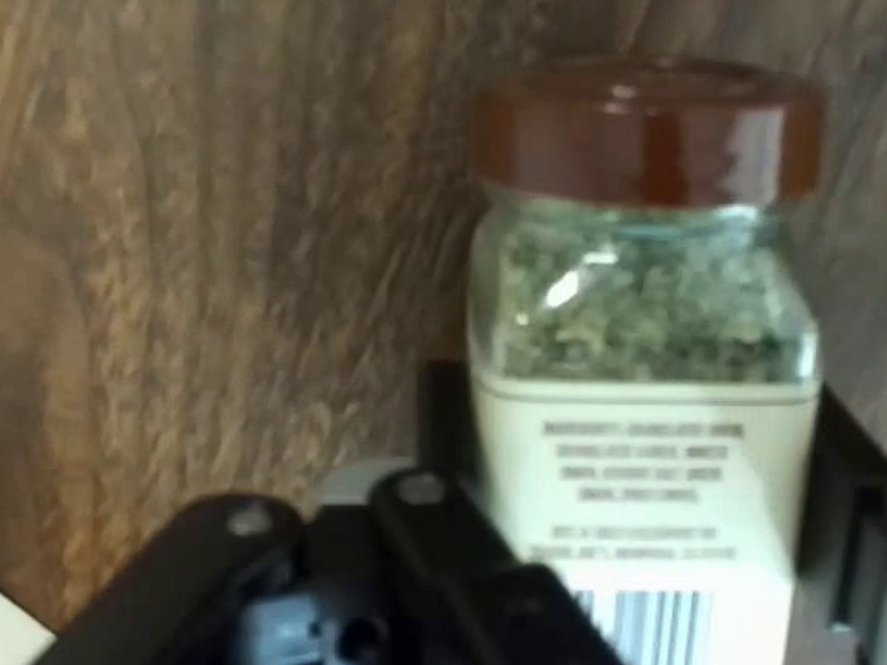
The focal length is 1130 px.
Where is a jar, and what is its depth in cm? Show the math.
Pixel: (645, 309)
Edge pixels: (469, 373), (820, 375)
Span in the image = √((820 - 469)² + (375 - 373)²) = 351 px
Physical span ≈ 4.3 cm
Distance = focal length × physical span / span in the image = 1130 × 4.3 / 351 = 13.8 cm
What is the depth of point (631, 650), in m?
0.146
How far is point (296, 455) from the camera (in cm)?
19.6
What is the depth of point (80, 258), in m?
0.186
